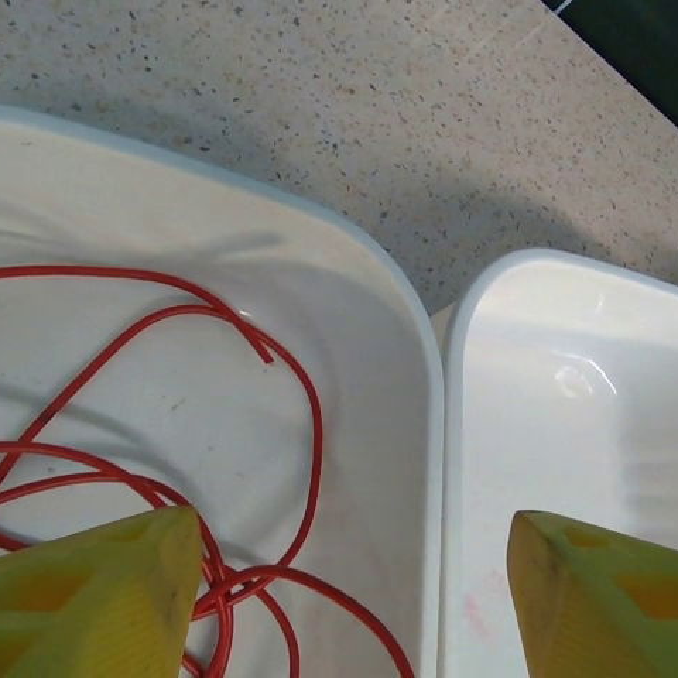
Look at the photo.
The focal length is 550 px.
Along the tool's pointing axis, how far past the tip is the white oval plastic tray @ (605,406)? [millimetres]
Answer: Close to 165 mm.
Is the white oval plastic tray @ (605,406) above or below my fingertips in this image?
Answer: The white oval plastic tray @ (605,406) appears above the fingertips in the image.
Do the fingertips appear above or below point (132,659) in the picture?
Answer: In the picture, the fingertips are above point (132,659).
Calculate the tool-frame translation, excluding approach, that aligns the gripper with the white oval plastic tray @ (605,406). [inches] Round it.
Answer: You'd move 5 in to the right and 3 in down.
